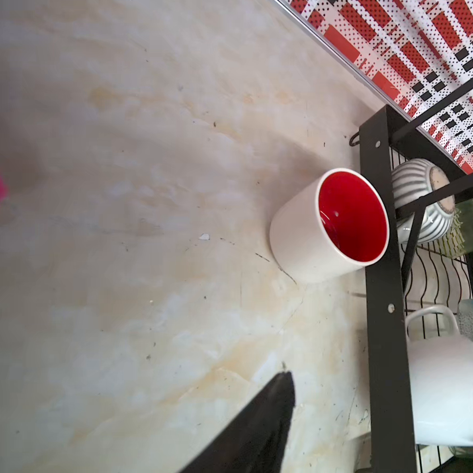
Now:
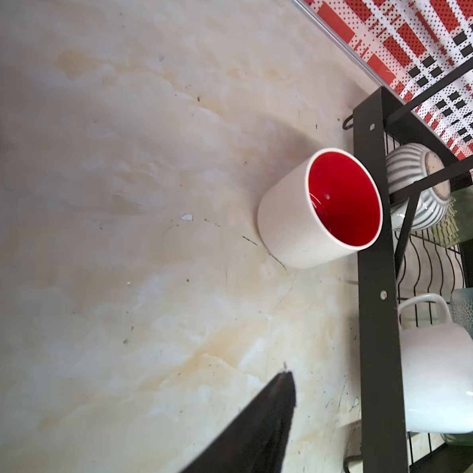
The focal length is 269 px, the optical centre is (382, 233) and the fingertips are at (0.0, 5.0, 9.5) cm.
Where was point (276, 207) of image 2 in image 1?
[287, 224]
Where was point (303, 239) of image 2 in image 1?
[314, 255]
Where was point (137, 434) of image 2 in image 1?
[158, 447]
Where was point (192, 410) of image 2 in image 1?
[209, 422]
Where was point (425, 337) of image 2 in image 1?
[433, 348]
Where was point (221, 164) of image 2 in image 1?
[235, 185]
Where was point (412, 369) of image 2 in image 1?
[420, 381]
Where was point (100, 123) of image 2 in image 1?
[126, 152]
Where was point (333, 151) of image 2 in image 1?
[342, 171]
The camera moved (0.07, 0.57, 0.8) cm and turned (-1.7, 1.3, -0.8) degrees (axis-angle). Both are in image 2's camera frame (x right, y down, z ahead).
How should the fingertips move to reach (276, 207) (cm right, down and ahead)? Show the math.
In image 1: (287, 224)
Lens distortion: small
Without the rotation = (287, 224) rotated by (1.7, -1.3, 0.8) degrees = (280, 215)
Parallax in y = 215 − 207 = 8 px, too small to triangulate
Estimated depth ≈ 21.7 cm
Right of the camera = (x − centre x) × depth ÷ focal length = (276 − 382) × 21.7 ÷ 269 = -8.6 cm
Down from the camera = (y − centre y) × depth ÷ focal length = (207 − 233) × 21.7 ÷ 269 = -2.1 cm
From the fingertips = (right, down, depth) − fingertips = (-8.6, -2.1, 21.7) − (0.0, 5.0, 9.5) = (-8.6, -7.1, 12.2) cm
Would the fingertips close on that exact spot? no
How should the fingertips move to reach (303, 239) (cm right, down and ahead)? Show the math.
In image 1: (314, 255)
Lens distortion: small
Without the rotation = (314, 255) rotated by (1.7, -1.3, 0.8) degrees = (307, 246)
Parallax in y = 246 − 239 = 7 px, too small to triangulate
Estimated depth ≈ 20.8 cm
Right of the camera = (x − centre x) × depth ÷ focal length = (303 − 382) × 20.8 ÷ 269 = -6.1 cm
Down from the camera = (y − centre y) × depth ÷ focal length = (239 − 233) × 20.8 ÷ 269 = 0.5 cm
From the fingertips = (right, down, depth) − fingertips = (-6.1, 0.5, 20.8) − (0.0, 5.0, 9.5) = (-6.1, -4.5, 11.3) cm
Would the fingertips close on that exact spot? no
